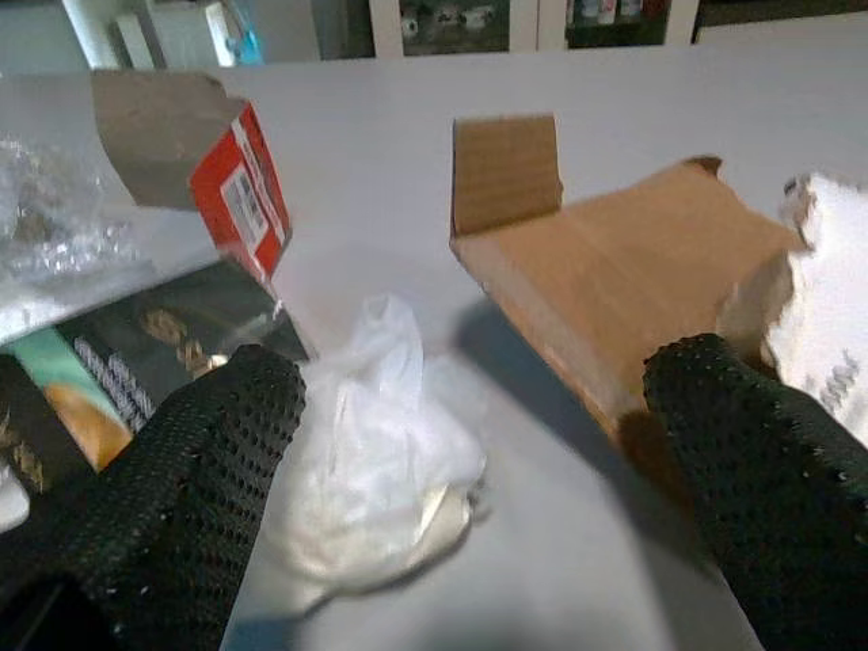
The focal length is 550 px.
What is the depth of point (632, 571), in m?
0.109
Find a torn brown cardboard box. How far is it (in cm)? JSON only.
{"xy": [604, 278], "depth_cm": 15.7}
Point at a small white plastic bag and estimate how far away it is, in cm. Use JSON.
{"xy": [377, 478], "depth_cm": 10.4}
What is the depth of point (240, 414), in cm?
7.6
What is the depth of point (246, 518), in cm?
7.8
